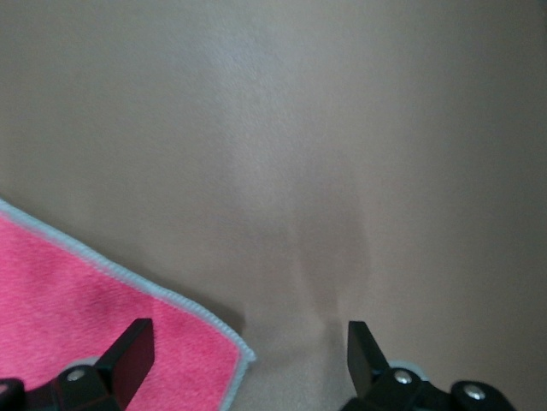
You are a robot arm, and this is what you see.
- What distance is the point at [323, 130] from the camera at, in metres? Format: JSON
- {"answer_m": 0.171}
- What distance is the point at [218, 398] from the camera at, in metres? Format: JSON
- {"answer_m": 0.156}
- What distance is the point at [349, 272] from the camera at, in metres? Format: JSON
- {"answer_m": 0.169}
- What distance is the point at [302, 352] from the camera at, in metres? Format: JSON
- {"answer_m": 0.164}
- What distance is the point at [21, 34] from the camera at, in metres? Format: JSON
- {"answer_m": 0.153}
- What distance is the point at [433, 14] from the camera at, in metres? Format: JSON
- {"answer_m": 0.182}
